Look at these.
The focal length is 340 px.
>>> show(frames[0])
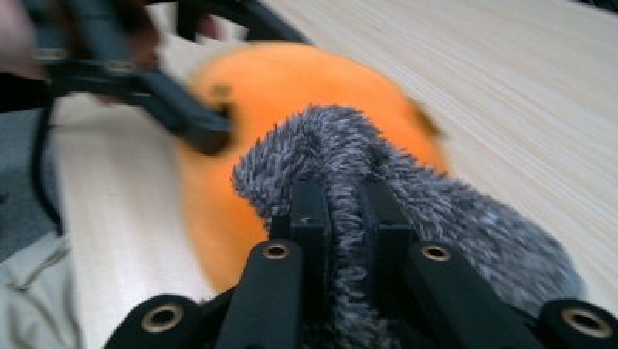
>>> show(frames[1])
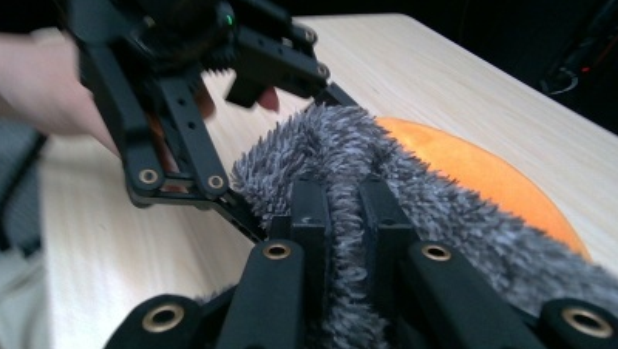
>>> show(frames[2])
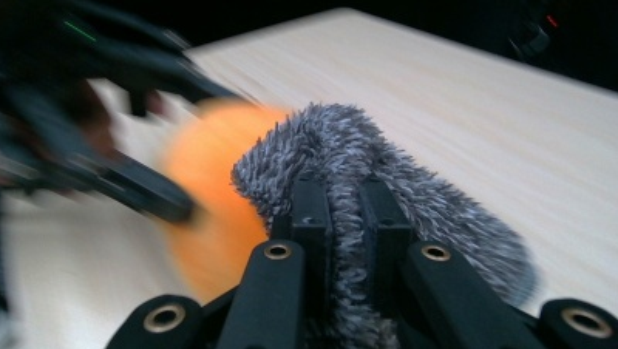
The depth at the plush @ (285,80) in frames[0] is 13.9 cm.
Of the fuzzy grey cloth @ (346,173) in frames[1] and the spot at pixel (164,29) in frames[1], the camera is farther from the spot at pixel (164,29) in frames[1].
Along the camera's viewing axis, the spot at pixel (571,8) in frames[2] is 136.8 cm out.
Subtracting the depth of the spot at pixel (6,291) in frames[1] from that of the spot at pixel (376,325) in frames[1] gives -17.0 cm.
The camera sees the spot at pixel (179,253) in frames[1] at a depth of 21.4 cm.
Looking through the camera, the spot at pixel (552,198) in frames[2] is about 27.8 cm away.
